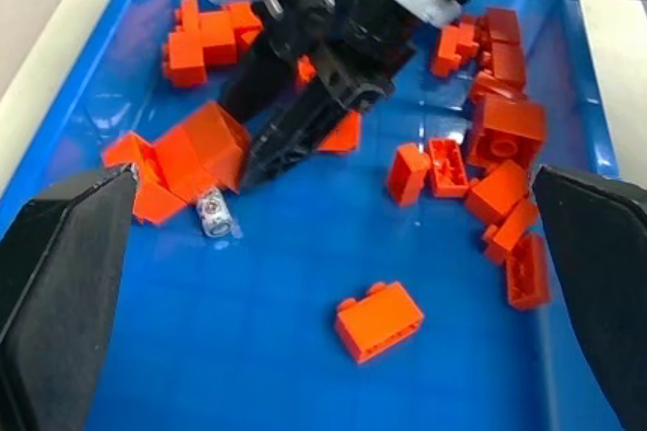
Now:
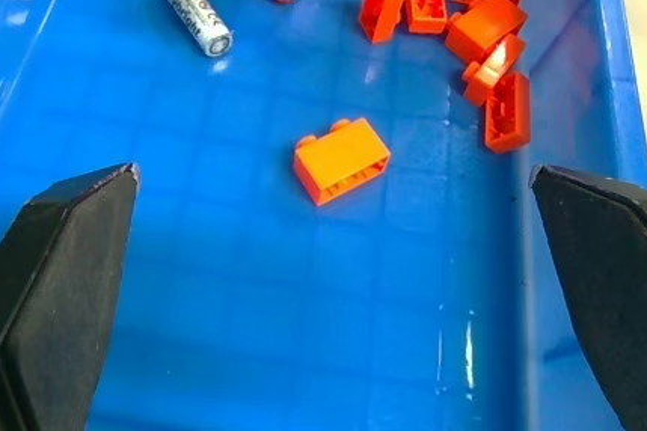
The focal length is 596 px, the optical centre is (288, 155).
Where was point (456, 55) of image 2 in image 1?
[476, 216]
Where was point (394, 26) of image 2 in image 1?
[419, 191]
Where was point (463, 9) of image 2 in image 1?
[480, 175]
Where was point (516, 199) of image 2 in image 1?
[539, 356]
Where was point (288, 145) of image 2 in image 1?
[330, 307]
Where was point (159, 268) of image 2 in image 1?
[215, 427]
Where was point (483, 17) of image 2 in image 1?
[498, 183]
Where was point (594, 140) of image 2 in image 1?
hidden
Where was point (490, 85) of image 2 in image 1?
[509, 246]
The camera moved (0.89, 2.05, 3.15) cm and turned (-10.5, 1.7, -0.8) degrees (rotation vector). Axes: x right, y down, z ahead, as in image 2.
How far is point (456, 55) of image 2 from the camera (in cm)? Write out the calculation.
In image 1: (476, 216)
Lens distortion: small
Corrected for the turn = (476, 216) rotated by (10.5, -1.7, 0.8) degrees = (456, 109)
Disparity in y = 109 − 55 = 54 px
Pixels from centre = 109 − 155 = -46 px
Depth = (focal length × move down − pixels from centre × move ahead) / disparity = (596 × 2.05 − (-46) × 3.15) / 54 = (1221.8 − (-144.9)) / 54 = 1366.7 / 54 = 25.3 cm
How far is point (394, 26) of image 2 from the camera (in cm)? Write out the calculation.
In image 1: (419, 191)
Lens distortion: small
Corrected for the turn = (419, 191) rotated by (10.5, -1.7, 0.8) degrees = (401, 83)
Disparity in y = 83 − 26 = 57 px
Pixels from centre = 83 − 155 = -72 px
Depth = (focal length × move down − pixels from centre × move ahead) / disparity = (596 × 2.05 − (-72) × 3.15) / 57 = (1221.8 − (-226.8)) / 57 = 1448.6 / 57 = 25.4 cm
